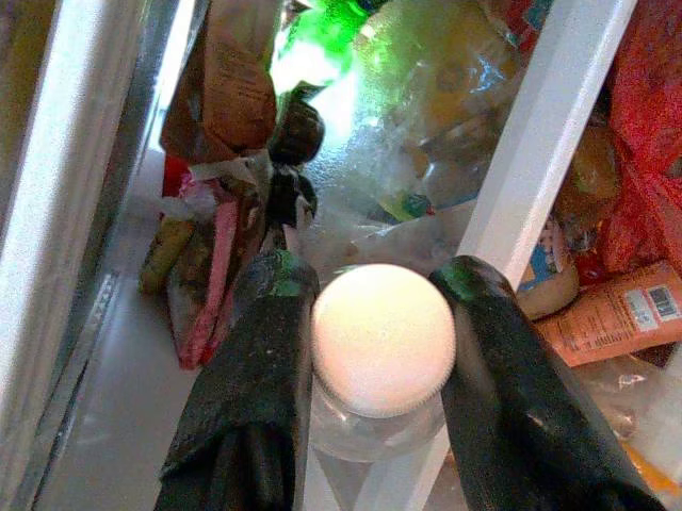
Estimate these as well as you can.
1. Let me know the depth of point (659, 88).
23.8 centimeters
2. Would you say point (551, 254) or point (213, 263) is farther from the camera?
Point (213, 263)
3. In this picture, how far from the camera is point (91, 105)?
11.4 centimeters
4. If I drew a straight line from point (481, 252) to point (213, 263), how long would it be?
25.3 centimeters
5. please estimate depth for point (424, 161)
34.7 centimeters
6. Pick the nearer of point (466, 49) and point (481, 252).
Point (481, 252)
